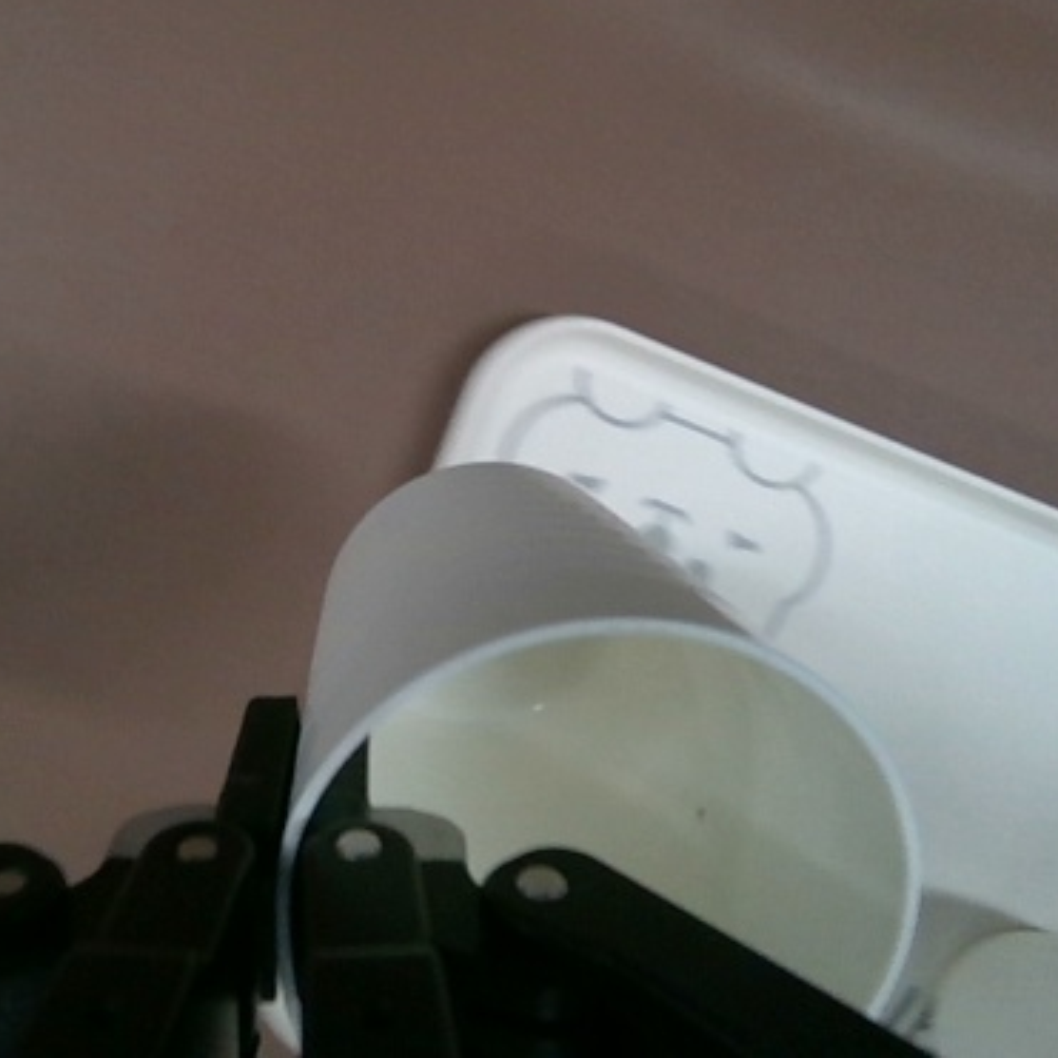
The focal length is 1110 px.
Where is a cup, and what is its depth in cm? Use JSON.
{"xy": [546, 688], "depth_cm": 21.3}
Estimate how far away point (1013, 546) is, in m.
0.331
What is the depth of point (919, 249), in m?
0.334
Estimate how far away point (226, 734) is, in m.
0.311
